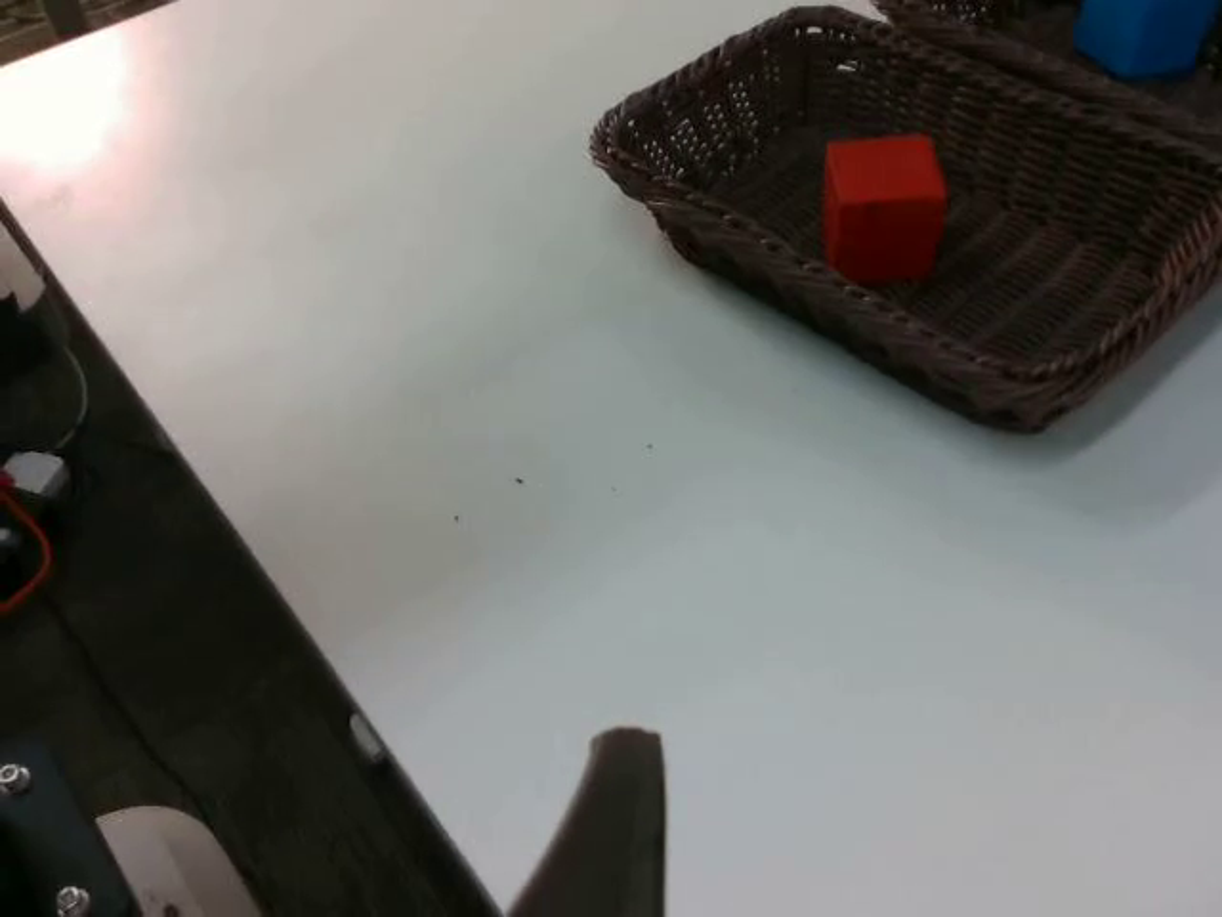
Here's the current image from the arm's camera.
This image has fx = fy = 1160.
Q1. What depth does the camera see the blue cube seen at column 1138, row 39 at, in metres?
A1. Somewhere near 0.653 metres.

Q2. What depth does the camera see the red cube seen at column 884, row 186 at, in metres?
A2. Somewhere near 0.551 metres.

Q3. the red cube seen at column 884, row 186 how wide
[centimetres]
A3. Around 5.5 centimetres across.

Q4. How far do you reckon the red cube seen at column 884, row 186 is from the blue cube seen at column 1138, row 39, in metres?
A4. About 0.221 metres.

